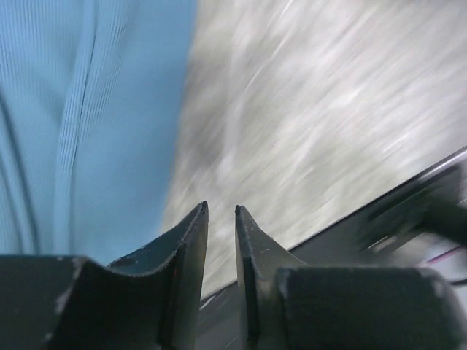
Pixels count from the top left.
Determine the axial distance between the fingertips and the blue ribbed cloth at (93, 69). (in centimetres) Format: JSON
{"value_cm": 7.9}
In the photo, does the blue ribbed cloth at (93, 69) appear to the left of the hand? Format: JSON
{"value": true}
